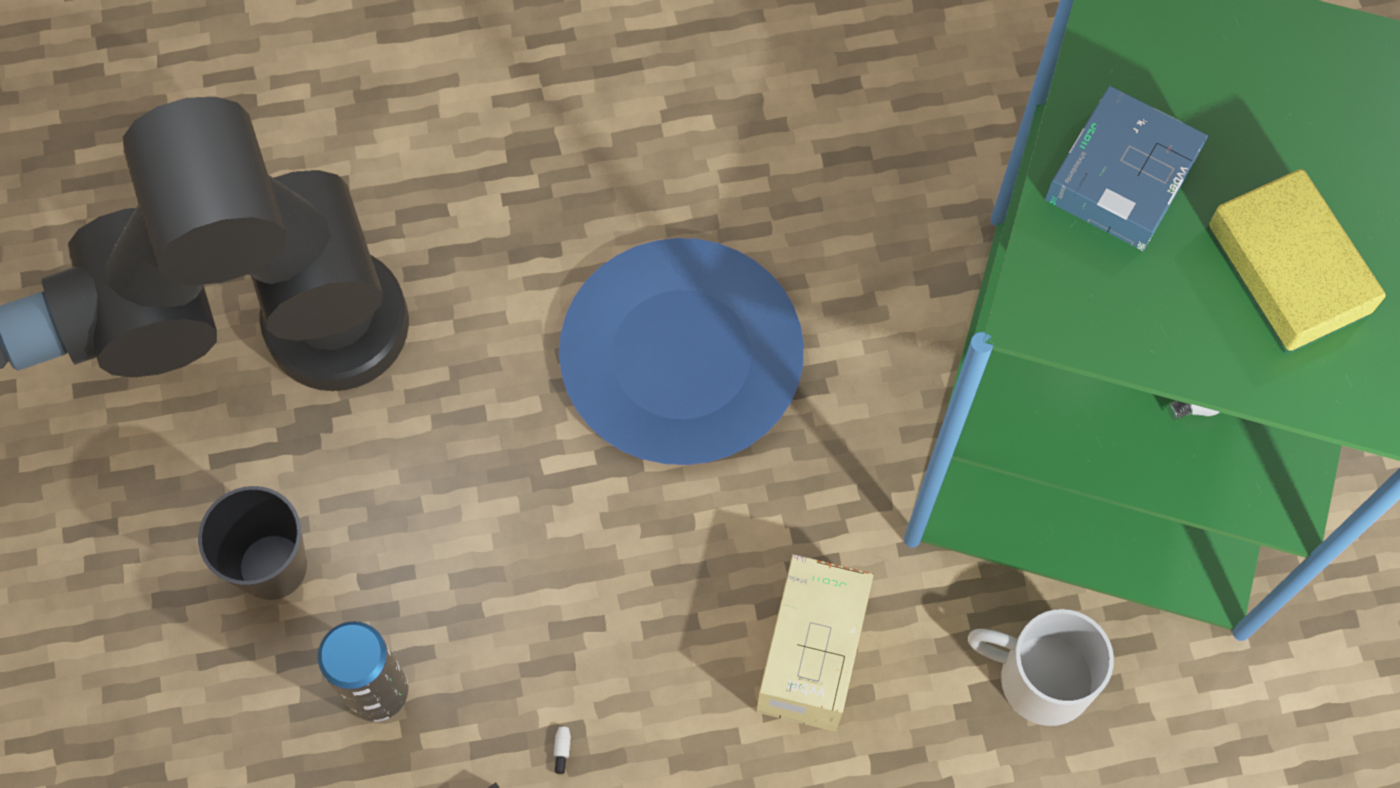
- Tell me if the can at (363, 671) is nearer to the camera than 210 cm. True or false?
- True
- Tell me if the box at (814, 643) is nearer to the camera than 210 cm. True or false?
- True
- Tell me if the cup at (254, 542) is nearer to the camera than 410 cm. True or false?
- True
